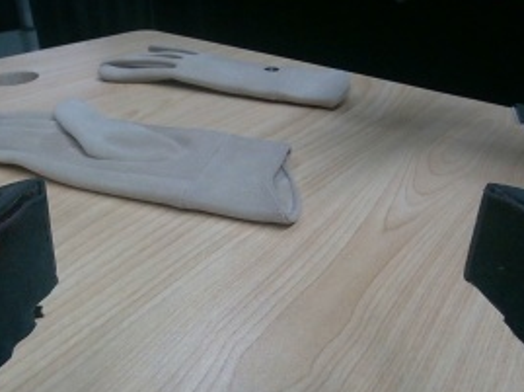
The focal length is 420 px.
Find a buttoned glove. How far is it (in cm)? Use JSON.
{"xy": [236, 80], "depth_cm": 38.5}
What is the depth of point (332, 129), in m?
0.326
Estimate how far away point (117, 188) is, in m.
0.242
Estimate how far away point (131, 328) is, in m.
0.163
